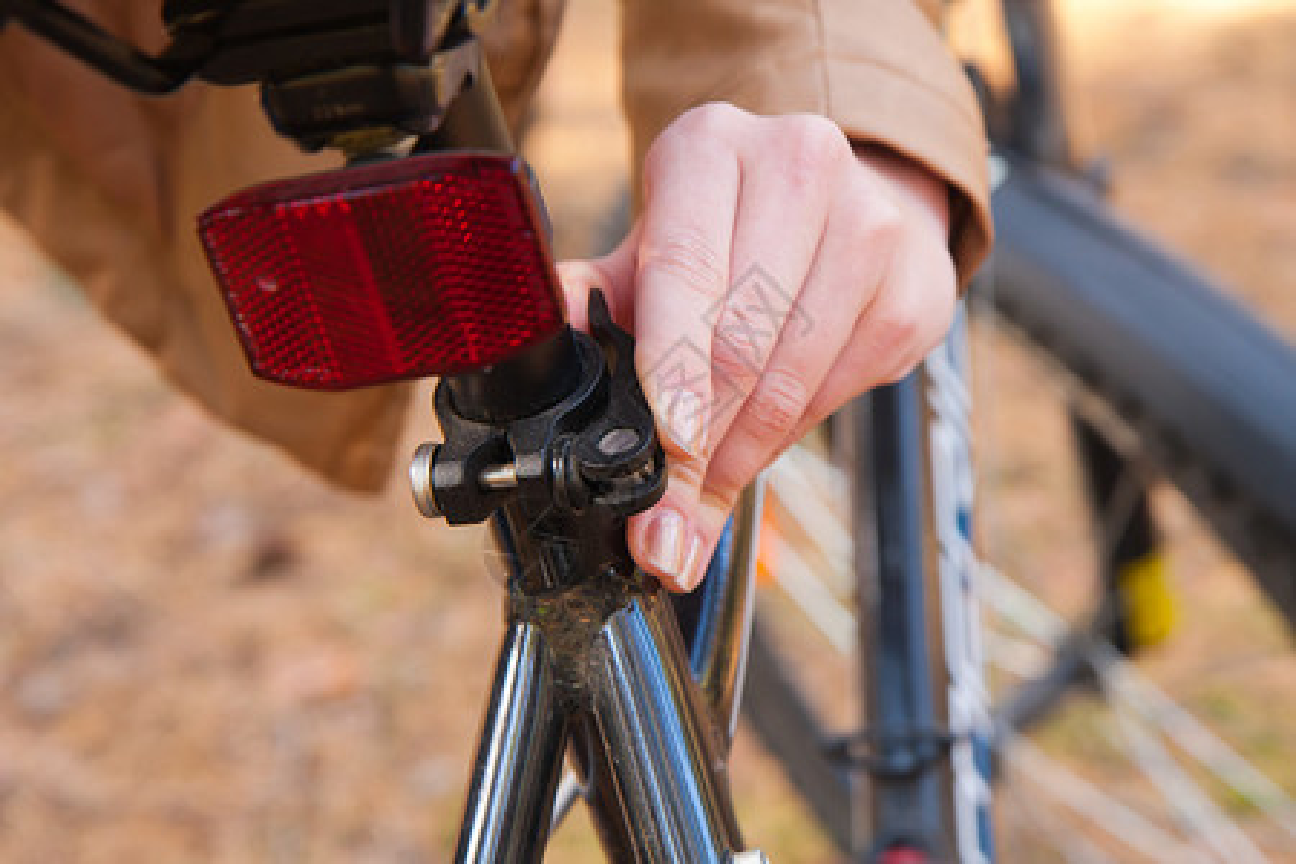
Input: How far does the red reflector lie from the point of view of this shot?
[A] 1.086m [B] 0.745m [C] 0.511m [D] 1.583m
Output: C
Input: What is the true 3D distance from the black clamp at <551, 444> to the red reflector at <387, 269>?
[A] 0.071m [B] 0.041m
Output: A
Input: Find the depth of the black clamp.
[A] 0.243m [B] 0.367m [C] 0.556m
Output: C
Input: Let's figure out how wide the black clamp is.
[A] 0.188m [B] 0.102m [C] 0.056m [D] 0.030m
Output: C
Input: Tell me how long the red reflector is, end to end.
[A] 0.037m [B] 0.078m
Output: B
